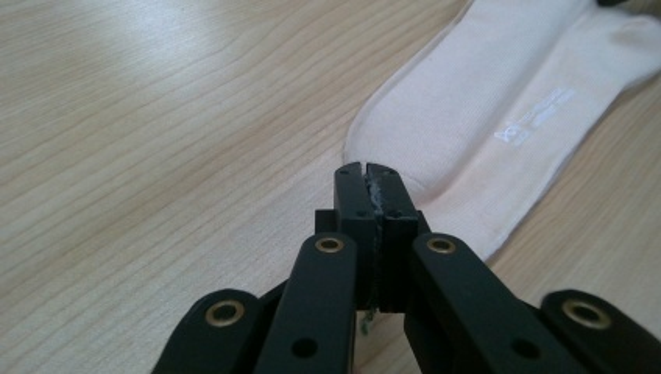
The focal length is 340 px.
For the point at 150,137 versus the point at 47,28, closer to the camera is the point at 150,137.
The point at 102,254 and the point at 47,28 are 12.0 cm apart.
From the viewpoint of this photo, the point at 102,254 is 11.0 cm away.
